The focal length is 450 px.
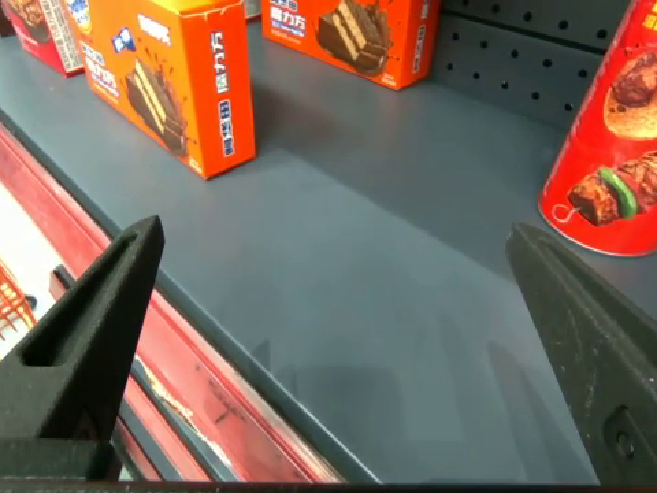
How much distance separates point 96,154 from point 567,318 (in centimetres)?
30.1

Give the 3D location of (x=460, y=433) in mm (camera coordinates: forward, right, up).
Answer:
(181, 53, -76)

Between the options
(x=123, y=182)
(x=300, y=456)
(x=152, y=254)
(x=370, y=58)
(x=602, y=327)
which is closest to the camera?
(x=602, y=327)

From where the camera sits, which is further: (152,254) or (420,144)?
(420,144)

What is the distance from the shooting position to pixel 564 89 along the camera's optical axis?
32.6cm

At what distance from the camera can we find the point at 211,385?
0.202m

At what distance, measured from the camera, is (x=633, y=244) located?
0.789 ft

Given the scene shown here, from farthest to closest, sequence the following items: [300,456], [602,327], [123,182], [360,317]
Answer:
[123,182]
[360,317]
[300,456]
[602,327]

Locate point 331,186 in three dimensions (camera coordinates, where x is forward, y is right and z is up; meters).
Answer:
(0.282, 0.002, 0.037)

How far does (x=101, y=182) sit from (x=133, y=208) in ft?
0.118

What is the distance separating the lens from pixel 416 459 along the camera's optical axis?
0.174 m

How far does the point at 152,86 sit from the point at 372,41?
195 mm

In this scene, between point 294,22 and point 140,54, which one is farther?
point 294,22

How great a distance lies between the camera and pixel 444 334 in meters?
0.212

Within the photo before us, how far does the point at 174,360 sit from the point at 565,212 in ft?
0.742

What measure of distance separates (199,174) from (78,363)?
228 millimetres

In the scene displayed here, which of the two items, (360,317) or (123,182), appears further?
(123,182)

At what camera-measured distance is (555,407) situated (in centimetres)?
18.9

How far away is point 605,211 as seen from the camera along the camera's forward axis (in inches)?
9.25

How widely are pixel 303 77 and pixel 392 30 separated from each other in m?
0.082

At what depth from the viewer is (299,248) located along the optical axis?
0.247 m

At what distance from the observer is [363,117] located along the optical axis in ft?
1.119

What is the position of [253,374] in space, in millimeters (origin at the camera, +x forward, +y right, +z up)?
(195, -33, -57)
